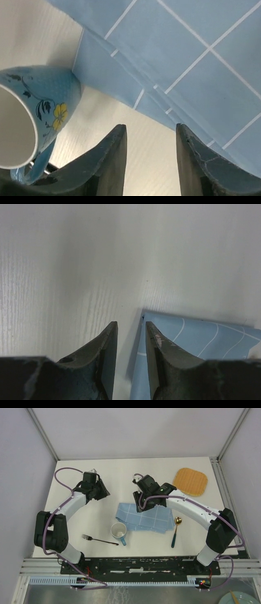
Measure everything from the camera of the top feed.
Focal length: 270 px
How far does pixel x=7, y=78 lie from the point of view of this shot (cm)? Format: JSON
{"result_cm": 22.2}
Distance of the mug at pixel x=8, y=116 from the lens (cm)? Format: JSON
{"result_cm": 27.7}
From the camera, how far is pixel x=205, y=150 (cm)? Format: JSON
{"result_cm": 10.2}
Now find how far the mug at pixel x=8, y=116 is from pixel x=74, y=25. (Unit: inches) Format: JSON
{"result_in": 4.5}
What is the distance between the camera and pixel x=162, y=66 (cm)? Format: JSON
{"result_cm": 26.8}
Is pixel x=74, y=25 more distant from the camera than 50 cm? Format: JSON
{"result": false}
